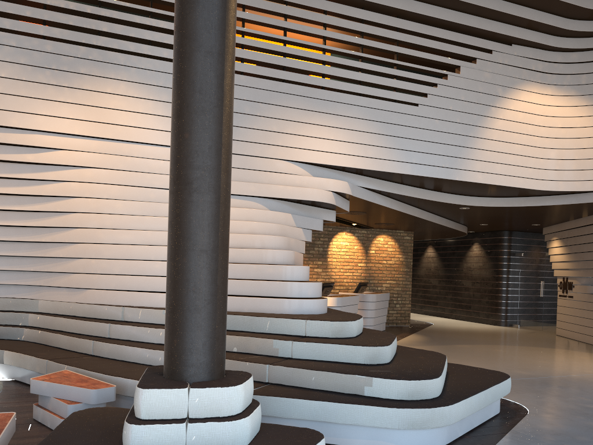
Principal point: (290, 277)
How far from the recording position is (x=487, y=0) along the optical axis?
763cm

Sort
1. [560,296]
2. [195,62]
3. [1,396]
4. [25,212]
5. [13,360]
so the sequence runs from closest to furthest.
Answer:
[195,62]
[1,396]
[13,360]
[25,212]
[560,296]

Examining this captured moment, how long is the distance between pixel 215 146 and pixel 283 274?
2814 mm

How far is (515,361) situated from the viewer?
8387 mm

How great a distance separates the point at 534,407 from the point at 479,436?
1.40 metres

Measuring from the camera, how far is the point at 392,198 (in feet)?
29.6

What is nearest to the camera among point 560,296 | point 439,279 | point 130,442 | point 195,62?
point 130,442

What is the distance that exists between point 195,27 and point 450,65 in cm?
622

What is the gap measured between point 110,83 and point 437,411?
517 cm

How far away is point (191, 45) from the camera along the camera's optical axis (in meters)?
2.96

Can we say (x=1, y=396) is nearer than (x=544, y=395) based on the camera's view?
Yes

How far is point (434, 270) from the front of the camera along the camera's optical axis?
1712 cm

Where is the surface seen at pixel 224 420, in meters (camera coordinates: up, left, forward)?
(-0.80, 0.37, 2.85)

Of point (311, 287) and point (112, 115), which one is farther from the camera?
point (112, 115)

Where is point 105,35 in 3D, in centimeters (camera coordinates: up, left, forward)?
(294, 224, 618)

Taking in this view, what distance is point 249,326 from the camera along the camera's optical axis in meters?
5.16

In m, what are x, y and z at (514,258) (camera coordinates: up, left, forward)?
(0.55, -6.32, 14.40)

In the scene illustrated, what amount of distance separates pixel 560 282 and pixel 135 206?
10.6m

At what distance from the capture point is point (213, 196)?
3007 mm

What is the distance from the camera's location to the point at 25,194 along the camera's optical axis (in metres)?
6.07

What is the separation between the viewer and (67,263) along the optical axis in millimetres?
6148

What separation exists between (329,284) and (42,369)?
19.5 feet

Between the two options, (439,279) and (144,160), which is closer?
(144,160)
